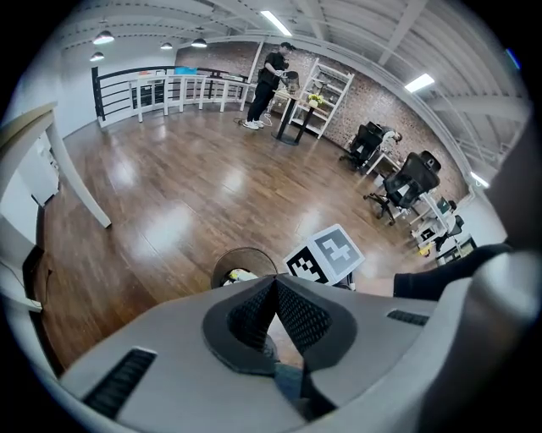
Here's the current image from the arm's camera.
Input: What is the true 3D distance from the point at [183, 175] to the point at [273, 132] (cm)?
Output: ~194 centimetres
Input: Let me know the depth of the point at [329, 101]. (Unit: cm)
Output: ~259 centimetres
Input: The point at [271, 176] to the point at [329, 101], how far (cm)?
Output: ~338 centimetres
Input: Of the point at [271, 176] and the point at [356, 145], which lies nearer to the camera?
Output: the point at [271, 176]
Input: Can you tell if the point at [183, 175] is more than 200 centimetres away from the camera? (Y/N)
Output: N
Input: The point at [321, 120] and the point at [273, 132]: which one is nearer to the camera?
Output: the point at [273, 132]
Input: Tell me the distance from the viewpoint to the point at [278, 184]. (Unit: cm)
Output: ~120 centimetres
